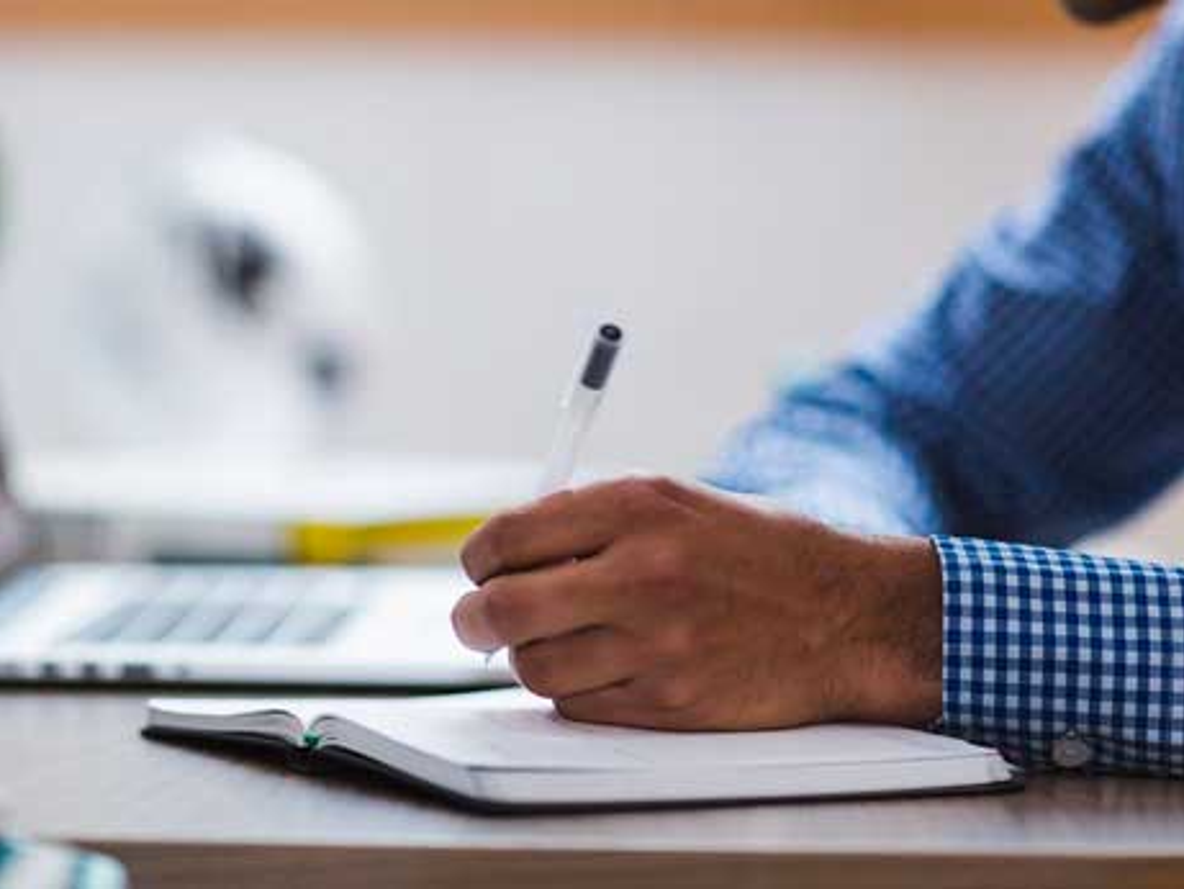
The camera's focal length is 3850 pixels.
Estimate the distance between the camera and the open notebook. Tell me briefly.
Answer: Approximately 42.3 in.
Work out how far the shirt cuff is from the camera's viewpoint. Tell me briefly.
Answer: 44.8 in from the camera.
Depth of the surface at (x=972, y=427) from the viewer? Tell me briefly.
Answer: 66.7 in, roughly.
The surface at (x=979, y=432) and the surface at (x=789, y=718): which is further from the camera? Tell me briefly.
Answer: The surface at (x=979, y=432) is further away.
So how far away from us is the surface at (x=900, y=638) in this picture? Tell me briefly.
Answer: The depth is 45.1 in.
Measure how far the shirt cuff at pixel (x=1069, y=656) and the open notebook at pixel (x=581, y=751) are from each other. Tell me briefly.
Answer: That's roughly 6.3 in.
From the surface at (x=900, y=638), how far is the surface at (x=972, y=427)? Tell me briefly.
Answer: Straight line: 22.1 in.
